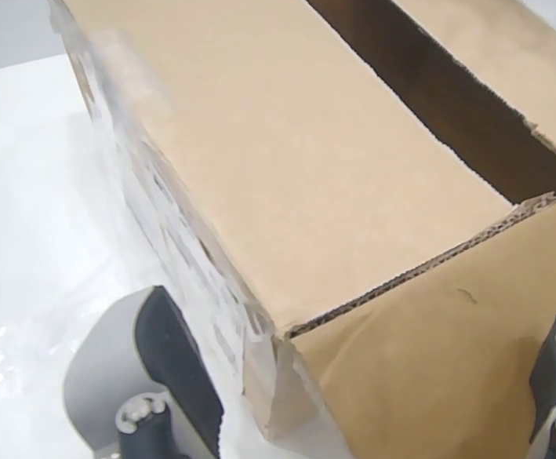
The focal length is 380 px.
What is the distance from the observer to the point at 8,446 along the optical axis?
8.64 inches

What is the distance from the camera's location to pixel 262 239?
0.122 m

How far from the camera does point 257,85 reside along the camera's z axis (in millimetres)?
167

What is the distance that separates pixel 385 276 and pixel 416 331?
0.064 feet

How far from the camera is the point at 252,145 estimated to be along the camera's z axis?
14.7cm

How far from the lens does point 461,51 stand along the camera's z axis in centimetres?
22.2

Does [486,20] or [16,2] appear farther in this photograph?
[16,2]

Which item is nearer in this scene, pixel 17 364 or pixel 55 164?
pixel 17 364

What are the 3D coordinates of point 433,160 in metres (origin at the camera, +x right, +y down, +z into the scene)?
(0.060, -0.028, 0.145)

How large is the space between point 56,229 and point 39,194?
38 millimetres

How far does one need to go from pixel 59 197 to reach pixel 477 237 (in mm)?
319

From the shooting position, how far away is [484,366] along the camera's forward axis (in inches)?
3.97

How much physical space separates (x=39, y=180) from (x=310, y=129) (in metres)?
0.276

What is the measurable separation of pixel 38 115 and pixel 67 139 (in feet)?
0.137

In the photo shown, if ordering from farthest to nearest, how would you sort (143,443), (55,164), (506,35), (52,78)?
(52,78)
(55,164)
(506,35)
(143,443)

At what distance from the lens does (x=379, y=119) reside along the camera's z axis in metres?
0.158

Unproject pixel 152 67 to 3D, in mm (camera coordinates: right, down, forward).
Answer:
(-49, -64, 175)

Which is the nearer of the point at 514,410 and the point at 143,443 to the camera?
the point at 143,443

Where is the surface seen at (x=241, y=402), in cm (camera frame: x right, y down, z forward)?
(-2.5, 11.1, 23.8)

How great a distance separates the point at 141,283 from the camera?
0.289m

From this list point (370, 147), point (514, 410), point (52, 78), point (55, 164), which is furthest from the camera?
point (52, 78)

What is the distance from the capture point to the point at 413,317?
4.14 inches

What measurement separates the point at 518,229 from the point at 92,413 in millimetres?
141
